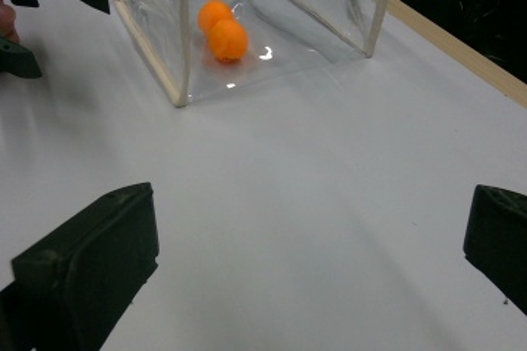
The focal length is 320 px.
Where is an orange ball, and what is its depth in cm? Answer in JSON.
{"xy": [229, 41], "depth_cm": 31.1}
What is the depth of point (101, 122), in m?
0.261
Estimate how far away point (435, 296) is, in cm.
20.8
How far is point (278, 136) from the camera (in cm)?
27.8
